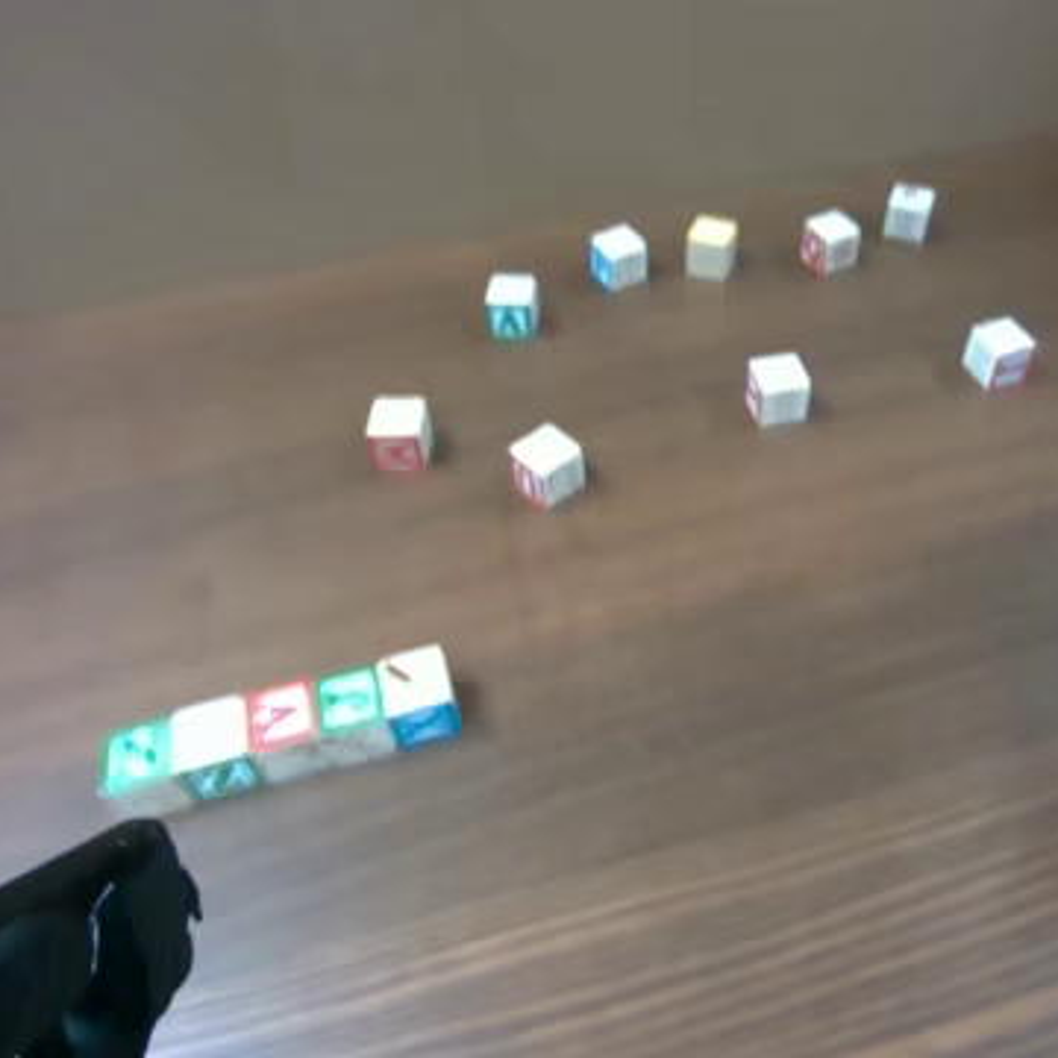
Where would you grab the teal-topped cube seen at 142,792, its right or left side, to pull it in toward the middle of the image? right
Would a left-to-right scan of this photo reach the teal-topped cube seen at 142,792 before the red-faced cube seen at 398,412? yes
